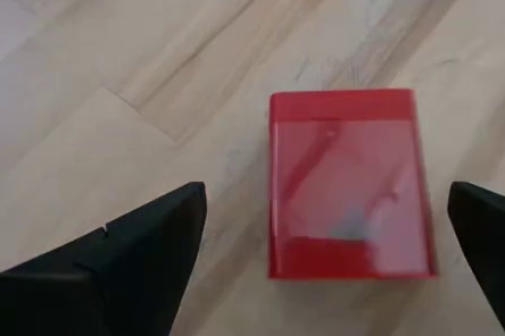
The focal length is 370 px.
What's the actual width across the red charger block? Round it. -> 4 cm
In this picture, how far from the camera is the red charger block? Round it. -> 10 cm
